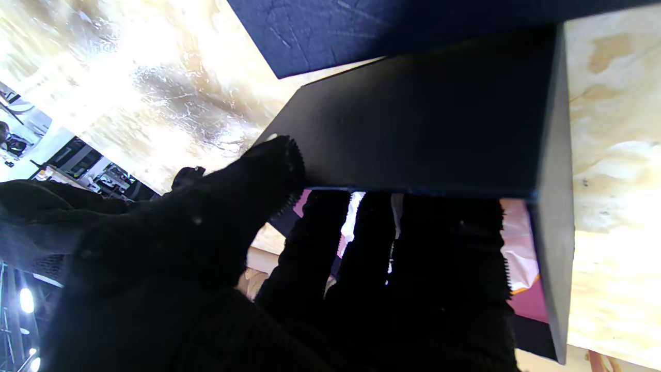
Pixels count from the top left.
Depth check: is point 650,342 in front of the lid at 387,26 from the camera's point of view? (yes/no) No
